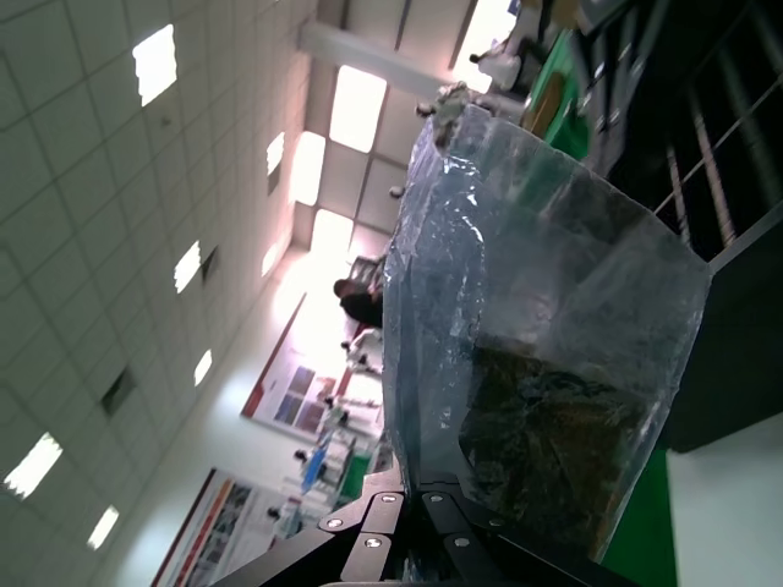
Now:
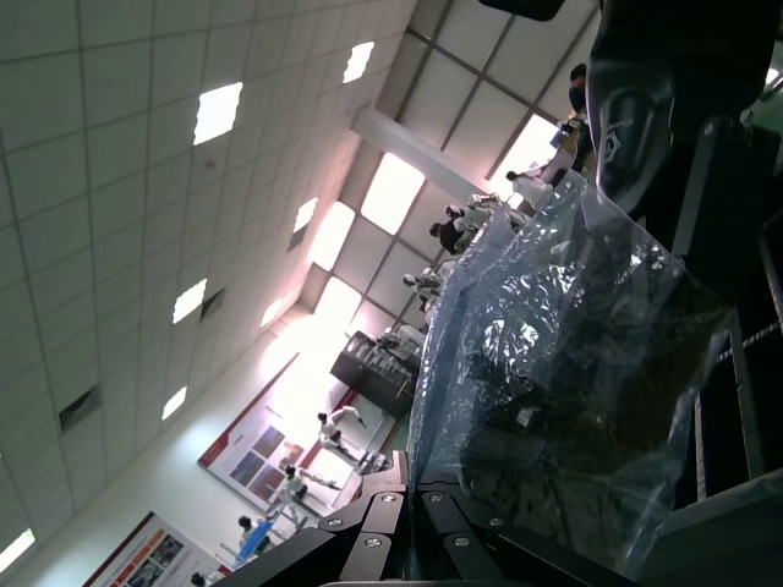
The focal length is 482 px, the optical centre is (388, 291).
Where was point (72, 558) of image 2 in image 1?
[156, 521]
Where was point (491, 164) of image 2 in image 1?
[450, 52]
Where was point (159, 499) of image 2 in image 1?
[216, 455]
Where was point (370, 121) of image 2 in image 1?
[315, 36]
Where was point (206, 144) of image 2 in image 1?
[155, 102]
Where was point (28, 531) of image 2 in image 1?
[111, 507]
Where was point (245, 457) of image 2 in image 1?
[283, 400]
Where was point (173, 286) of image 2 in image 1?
[167, 256]
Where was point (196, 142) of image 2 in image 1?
[144, 102]
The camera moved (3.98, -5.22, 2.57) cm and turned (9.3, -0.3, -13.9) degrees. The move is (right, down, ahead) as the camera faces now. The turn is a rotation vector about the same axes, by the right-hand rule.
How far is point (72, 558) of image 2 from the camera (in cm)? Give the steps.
Same point in image 1: (156, 521)
Lens distortion: small
Corrected for the turn = (156, 521) rotated by (-9.3, 0.3, 13.9) degrees = (77, 554)
Parallax in x = 77 − 72 = 5 px, too small to triangulate
Estimated depth ≈ 665.8 cm
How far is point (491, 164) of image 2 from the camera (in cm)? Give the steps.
Same point in image 1: (450, 52)
Lens distortion: small
Corrected for the turn = (450, 52) rotated by (-9.3, 0.3, 13.9) degrees = (492, 162)
Parallax in y = 162 − 164 = -2 px, too small to triangulate
Estimated depth ≈ 798.2 cm
